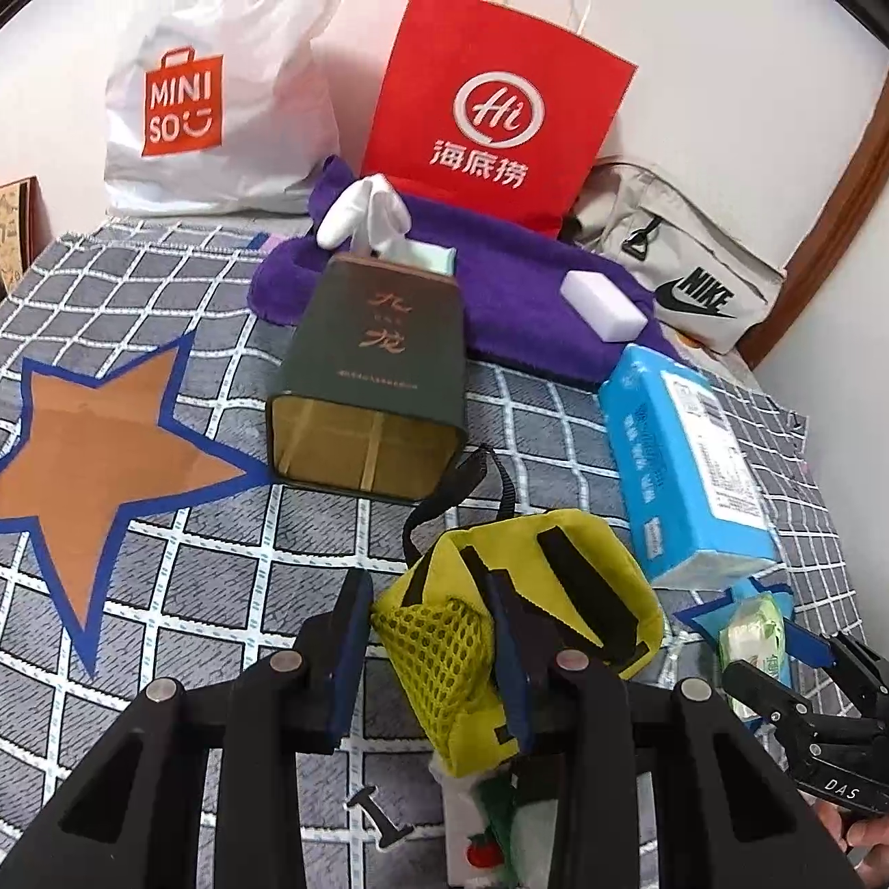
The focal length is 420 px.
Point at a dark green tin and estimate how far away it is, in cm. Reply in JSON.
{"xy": [366, 383], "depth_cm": 15.7}
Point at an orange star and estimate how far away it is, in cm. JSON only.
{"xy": [85, 452], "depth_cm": 16.3}
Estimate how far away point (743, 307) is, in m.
0.42
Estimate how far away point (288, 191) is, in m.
0.31
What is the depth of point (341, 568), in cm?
17.7
